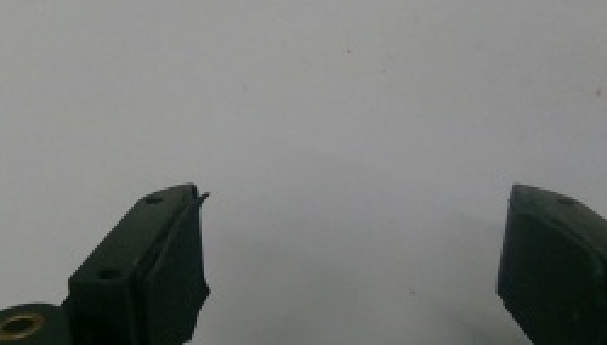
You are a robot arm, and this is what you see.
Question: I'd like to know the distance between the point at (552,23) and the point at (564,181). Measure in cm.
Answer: 6.3 cm

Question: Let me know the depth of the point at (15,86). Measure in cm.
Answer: 18.8 cm

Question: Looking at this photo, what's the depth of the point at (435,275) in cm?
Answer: 12.1 cm

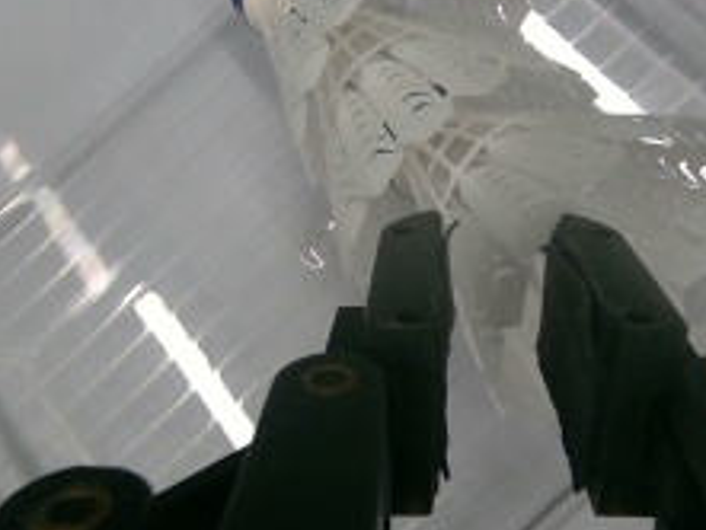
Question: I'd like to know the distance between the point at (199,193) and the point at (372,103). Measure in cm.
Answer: 9.1 cm

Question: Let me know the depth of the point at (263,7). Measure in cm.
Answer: 16.7 cm

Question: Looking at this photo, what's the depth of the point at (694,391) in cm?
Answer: 6.7 cm

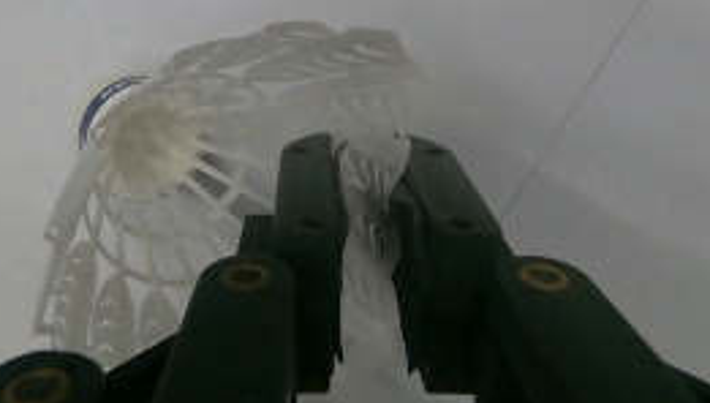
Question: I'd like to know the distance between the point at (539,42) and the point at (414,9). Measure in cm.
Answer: 2.9 cm

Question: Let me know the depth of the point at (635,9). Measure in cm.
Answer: 13.1 cm

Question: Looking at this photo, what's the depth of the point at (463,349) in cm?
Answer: 8.1 cm

